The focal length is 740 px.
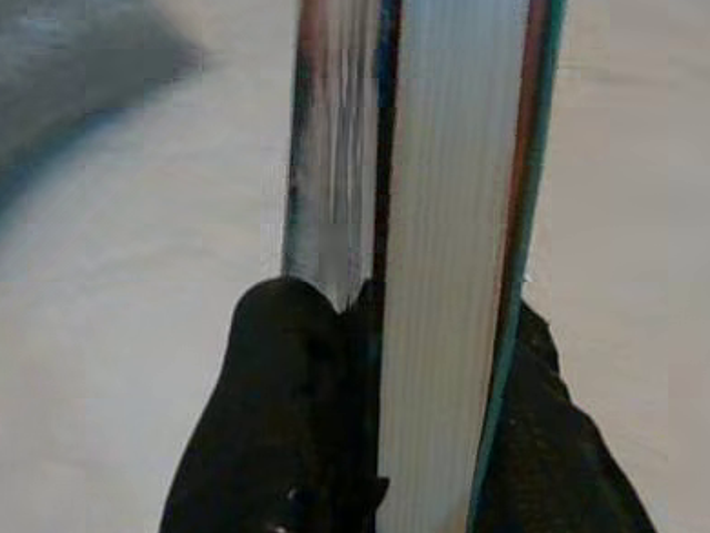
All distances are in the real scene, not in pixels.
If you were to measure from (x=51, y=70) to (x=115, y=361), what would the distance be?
0.170 metres

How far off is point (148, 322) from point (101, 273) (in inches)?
1.80

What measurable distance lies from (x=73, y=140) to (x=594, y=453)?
1.437ft

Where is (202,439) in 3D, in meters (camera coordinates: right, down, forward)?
(-0.014, 0.016, 0.068)

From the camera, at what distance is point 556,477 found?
0.062 metres

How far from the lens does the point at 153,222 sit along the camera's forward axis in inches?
15.77

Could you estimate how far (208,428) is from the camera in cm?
6.9

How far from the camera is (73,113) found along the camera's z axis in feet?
1.386

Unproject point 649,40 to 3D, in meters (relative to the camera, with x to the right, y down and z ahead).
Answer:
(0.221, -0.170, 0.567)

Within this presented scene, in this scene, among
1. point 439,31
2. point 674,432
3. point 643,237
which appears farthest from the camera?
point 643,237

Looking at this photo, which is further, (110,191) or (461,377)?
(110,191)

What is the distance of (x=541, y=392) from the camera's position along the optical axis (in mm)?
70

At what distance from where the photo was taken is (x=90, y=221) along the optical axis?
0.402 meters

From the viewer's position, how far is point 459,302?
6.1cm

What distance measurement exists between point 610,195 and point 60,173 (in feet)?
1.047

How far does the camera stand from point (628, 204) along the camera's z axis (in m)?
0.416

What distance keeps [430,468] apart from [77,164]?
0.425 meters

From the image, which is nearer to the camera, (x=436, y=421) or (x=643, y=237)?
(x=436, y=421)

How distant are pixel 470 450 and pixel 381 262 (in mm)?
18

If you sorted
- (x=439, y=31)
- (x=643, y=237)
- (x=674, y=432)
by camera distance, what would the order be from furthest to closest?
(x=643, y=237) → (x=674, y=432) → (x=439, y=31)

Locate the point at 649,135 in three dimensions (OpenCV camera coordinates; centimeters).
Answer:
(18.2, -8.1, 46.9)

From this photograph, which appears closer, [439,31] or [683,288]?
[439,31]

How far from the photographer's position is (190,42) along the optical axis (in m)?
0.508
